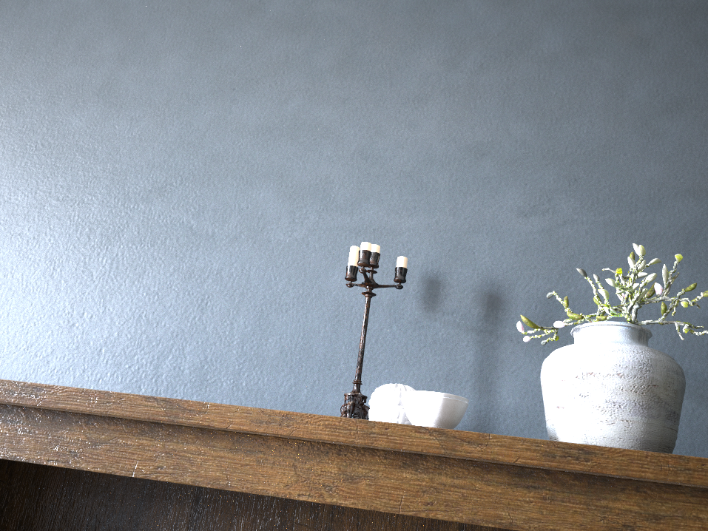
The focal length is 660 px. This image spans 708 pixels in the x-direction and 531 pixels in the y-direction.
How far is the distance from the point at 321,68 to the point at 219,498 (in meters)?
1.16

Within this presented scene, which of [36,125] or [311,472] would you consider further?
[36,125]

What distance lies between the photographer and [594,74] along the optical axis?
1694 millimetres

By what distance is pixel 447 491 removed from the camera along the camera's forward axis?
1.01 m

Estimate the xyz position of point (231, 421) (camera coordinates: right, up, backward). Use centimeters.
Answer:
(-20, -25, -106)

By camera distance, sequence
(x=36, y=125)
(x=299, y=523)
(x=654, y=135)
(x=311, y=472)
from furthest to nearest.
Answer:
(x=36, y=125)
(x=654, y=135)
(x=299, y=523)
(x=311, y=472)

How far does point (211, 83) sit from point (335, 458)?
1245mm

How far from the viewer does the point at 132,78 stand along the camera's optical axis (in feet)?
6.42

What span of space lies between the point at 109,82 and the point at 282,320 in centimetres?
94

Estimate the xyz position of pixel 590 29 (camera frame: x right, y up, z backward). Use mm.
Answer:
(624, 623, -1742)

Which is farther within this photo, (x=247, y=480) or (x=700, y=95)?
(x=700, y=95)

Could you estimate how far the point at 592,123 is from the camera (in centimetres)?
165

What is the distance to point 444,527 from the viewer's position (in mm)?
1340

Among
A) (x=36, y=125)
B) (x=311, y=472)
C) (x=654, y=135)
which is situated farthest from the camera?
(x=36, y=125)

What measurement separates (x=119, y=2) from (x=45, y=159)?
562 mm

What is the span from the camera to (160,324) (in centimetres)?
166

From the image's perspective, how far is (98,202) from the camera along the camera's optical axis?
1.82 meters

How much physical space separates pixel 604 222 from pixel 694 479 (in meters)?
0.76

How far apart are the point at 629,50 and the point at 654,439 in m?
1.08

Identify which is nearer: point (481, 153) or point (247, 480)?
point (247, 480)

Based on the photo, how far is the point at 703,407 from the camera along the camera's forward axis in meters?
1.37

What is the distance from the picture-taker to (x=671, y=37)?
1.69 metres

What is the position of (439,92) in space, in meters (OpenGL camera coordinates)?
(0.23, 0.46, -1.76)
